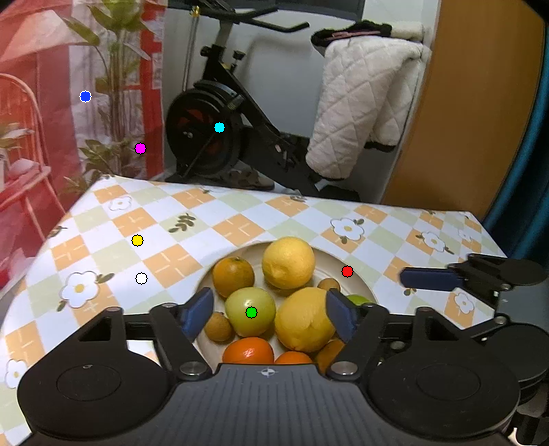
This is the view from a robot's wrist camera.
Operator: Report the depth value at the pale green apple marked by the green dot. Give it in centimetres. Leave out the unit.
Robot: 21.4
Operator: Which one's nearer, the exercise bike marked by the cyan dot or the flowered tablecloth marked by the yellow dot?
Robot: flowered tablecloth
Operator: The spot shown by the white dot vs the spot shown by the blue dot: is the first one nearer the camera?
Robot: Yes
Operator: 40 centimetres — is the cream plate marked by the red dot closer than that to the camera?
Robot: Yes
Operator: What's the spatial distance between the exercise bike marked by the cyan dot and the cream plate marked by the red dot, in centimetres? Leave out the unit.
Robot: 98.8
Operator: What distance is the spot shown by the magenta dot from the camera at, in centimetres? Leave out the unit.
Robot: 86.0
